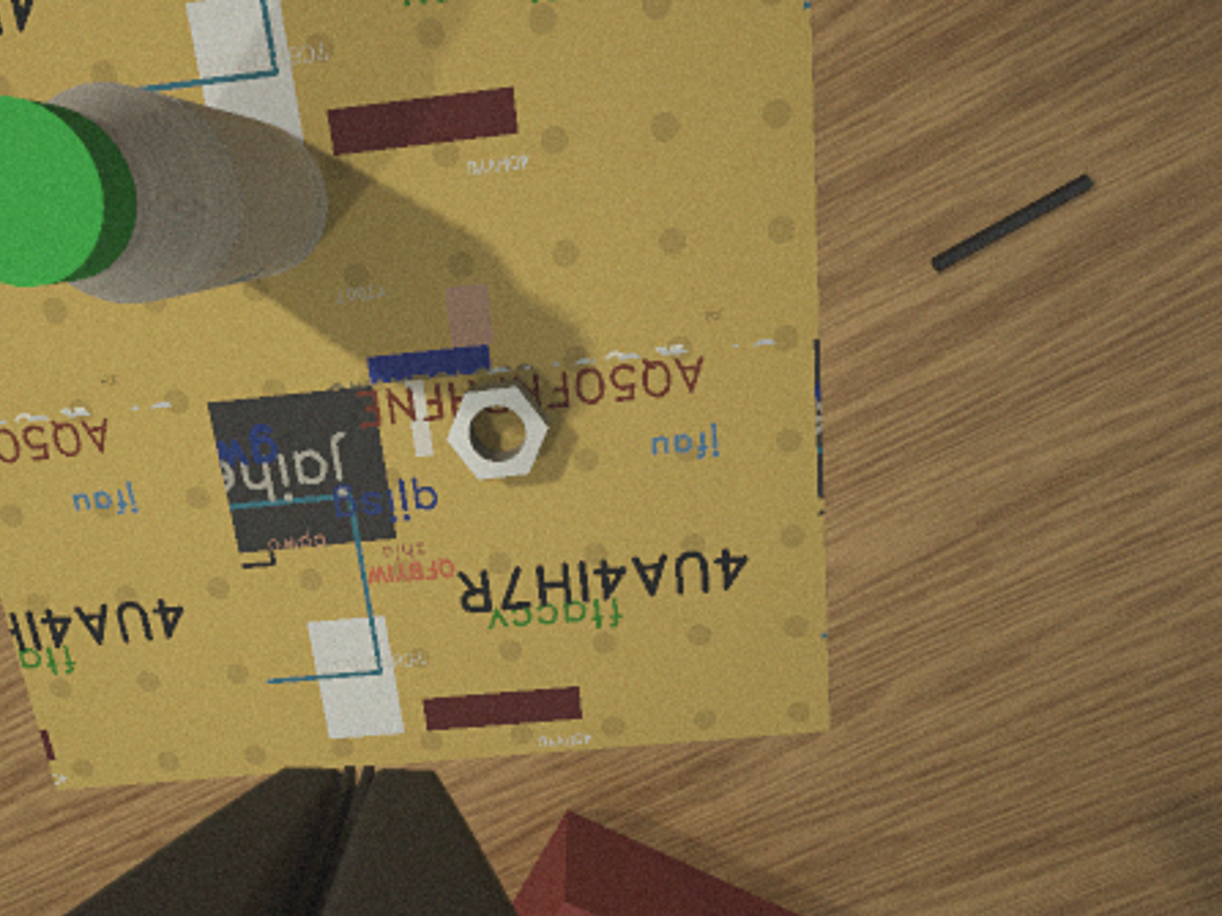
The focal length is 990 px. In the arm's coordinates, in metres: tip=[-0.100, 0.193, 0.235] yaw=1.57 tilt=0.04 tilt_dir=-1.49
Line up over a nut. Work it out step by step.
Nut: at (485, 455)
Spot straight below the gripper: (513, 398)
Gap right in the image: about -0.009 m
Gap up in the image: about -0.018 m
Image right, in the arm's axes = (cos(yaw), sin(yaw)) = (cos(1.57), sin(1.57)) = (0.001, 1.000)
Image up, in the arm's axes = (-sin(yaw), cos(yaw)) = (-1.000, 0.001)
Move = gap right * image right + gap up * image up = -0.009 * (0.001, 1.000) + (-0.018) * (-1.000, 0.001) = (0.018, -0.009) m
Goal = tip + move = (-0.100, 0.193) + (0.018, -0.009) = (-0.082, 0.184) m
Distance to move = sqrt(0.018^2 + (-0.009)^2) = 0.02012 m
Lined up already (within 0.02 m)? 0.02012 >= 0.02, so no
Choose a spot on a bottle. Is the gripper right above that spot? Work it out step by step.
Bottle: at (121, 192)
Spot straight below the gripper: (513, 398)
Gap right in the image: about -0.060 m
Gap up in the image: about 0.053 m
Image right, in the arm's axes = (cos(yaw), sin(yaw)) = (cos(1.57), sin(1.57)) = (0.001, 1.000)
Image up, in the arm's axes = (-sin(yaw), cos(yaw)) = (-1.000, 0.001)
Move = gap right * image right + gap up * image up = -0.060 * (0.001, 1.000) + 0.053 * (-1.000, 0.001) = (-0.053, -0.060) m
Goal = tip + move = (-0.100, 0.193) + (-0.053, -0.060) = (-0.153, 0.133) m
Distance to move = sqrt((-0.053)^2 + (-0.060)^2) = 0.080 m
Lined up (within 0.02 m)? 0.080 >= 0.02, so no
